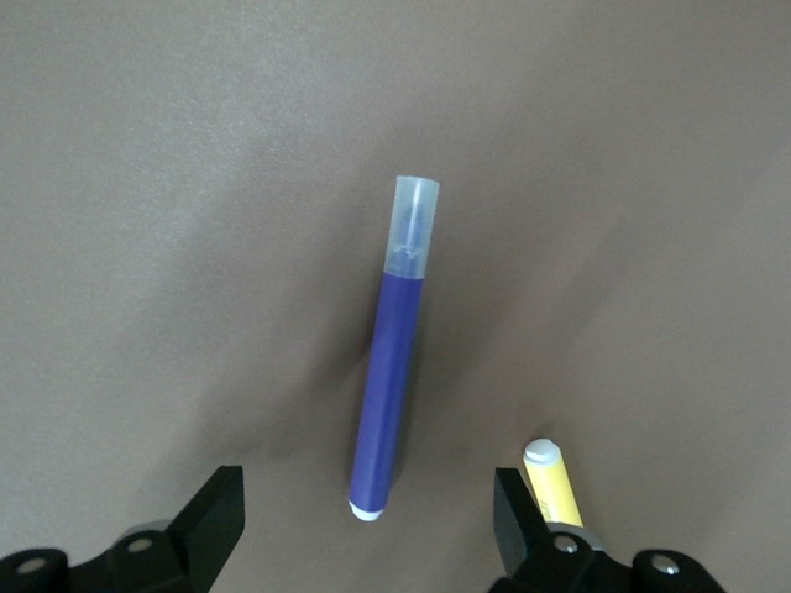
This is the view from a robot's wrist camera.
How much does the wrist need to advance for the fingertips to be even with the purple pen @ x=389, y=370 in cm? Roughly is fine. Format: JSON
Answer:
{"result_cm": 2}
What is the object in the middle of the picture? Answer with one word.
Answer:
Marker
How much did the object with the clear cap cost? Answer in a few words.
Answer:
Can't tell from the photo
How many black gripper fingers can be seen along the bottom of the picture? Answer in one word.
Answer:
Two
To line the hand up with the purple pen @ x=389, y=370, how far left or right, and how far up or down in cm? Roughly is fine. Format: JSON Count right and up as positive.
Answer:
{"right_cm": 1, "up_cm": 4}
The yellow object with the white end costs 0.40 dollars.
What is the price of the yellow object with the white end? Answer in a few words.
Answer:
0.40 dollars
